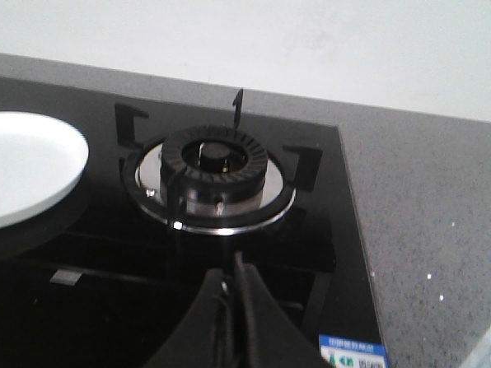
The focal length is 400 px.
1. which way to nudge the arm for the plate at x=13, y=165, left or right
left
